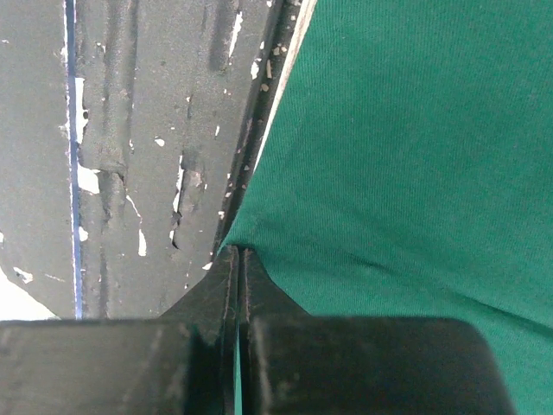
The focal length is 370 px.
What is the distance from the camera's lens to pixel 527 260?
133 millimetres

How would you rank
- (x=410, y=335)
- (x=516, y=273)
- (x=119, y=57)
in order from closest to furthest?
(x=410, y=335), (x=119, y=57), (x=516, y=273)

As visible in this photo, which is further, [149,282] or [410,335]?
[149,282]

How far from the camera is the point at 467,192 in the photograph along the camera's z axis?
0.407 feet

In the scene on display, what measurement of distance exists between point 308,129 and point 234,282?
0.052 m

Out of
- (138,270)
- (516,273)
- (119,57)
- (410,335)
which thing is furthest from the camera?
(138,270)

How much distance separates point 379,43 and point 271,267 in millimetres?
85

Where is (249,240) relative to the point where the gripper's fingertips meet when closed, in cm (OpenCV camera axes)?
(0.5, -0.7, -0.7)

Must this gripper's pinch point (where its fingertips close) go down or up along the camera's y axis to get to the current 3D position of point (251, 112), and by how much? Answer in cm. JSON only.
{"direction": "up", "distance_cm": 5.0}

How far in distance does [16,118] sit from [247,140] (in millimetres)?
85

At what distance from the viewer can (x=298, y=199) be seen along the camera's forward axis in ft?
0.427

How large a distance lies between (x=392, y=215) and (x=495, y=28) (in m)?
0.059

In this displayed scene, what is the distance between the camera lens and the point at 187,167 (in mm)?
132

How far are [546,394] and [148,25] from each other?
209 millimetres

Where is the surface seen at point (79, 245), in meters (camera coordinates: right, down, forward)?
(-0.087, 0.017, 0.159)

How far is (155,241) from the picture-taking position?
15.2 cm

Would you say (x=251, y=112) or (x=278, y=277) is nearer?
(x=251, y=112)

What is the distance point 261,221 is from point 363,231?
36 millimetres

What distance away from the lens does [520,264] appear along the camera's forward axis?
0.438ft

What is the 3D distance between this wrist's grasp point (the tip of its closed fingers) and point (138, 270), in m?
0.049

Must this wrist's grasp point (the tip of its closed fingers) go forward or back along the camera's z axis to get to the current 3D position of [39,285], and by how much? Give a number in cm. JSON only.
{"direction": "forward", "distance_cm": 2.5}

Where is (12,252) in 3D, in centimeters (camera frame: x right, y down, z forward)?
(-12.4, 2.1, 16.4)

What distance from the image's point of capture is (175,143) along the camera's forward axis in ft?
0.420

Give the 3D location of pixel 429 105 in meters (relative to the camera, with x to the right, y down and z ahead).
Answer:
(0.044, -0.030, 0.112)

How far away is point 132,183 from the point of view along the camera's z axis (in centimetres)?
13.9

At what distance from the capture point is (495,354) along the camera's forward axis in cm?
15.6
